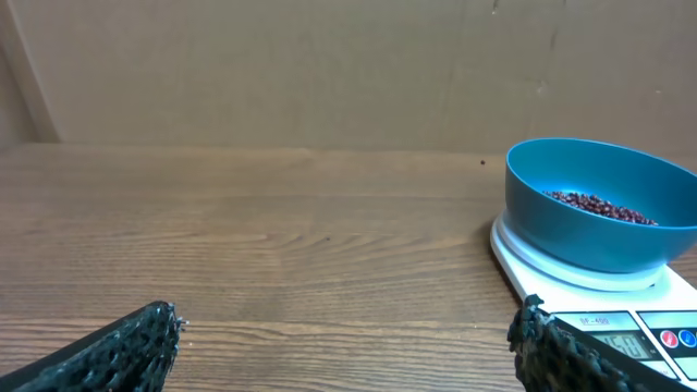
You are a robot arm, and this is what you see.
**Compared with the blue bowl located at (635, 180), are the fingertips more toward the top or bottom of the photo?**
Bottom

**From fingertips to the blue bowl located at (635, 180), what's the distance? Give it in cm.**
40.7cm

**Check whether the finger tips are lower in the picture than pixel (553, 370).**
No

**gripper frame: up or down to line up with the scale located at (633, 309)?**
Down

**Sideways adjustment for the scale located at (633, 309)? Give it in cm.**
Right by 23.5cm

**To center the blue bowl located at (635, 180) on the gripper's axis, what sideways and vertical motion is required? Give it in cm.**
Right by 29.9cm, down by 7.3cm

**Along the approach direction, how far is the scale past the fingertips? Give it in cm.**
14.9cm

